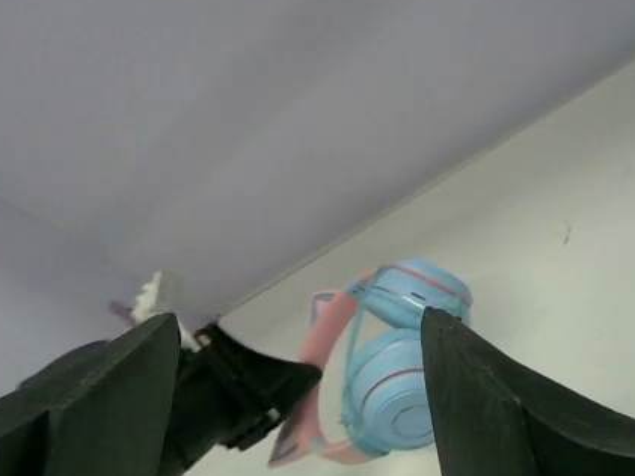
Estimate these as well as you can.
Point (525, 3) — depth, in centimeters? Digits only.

62

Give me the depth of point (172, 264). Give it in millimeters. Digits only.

1019

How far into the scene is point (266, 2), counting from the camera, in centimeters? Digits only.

66

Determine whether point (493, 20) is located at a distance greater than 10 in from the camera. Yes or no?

Yes.

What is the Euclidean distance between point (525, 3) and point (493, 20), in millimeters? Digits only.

35

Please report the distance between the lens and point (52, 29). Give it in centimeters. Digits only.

72

